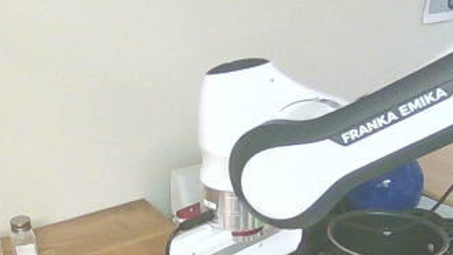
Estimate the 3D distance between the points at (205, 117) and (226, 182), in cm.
7.2
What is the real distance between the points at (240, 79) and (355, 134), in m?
0.154
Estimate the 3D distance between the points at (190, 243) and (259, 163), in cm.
15.9
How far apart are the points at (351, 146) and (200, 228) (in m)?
0.219
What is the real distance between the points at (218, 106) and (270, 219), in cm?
14.0
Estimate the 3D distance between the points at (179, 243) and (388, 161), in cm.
24.3
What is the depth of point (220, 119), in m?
0.562
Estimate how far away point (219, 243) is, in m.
0.611
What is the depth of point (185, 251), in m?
0.587
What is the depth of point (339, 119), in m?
0.437
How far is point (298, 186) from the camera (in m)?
0.456
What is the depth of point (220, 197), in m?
0.595
